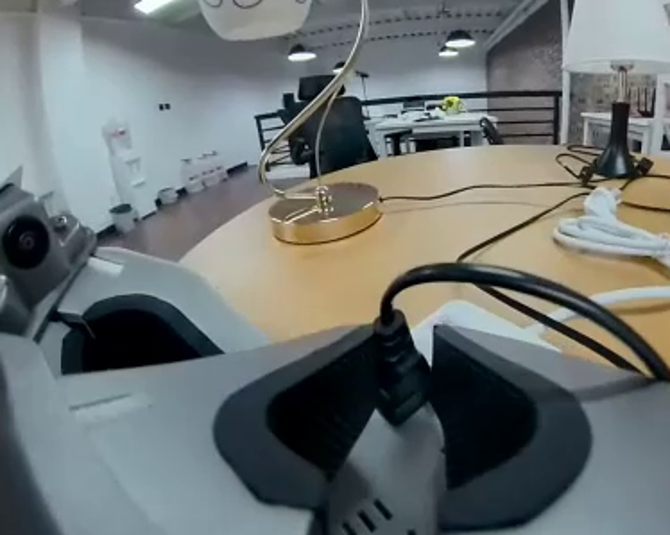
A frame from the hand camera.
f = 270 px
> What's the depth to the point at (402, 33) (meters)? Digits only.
3.274
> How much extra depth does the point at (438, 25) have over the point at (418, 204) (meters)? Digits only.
2.687
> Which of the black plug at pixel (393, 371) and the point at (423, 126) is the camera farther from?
point at (423, 126)
